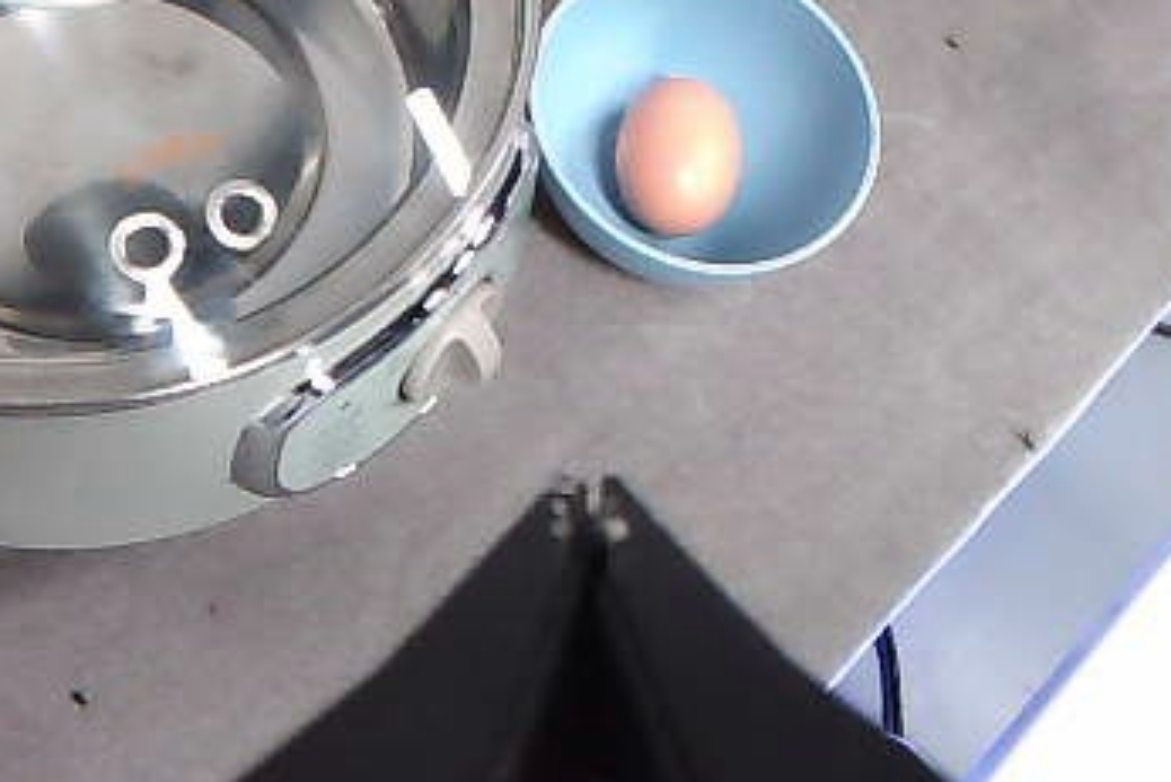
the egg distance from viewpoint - 51.8 cm
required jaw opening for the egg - 4.2 cm
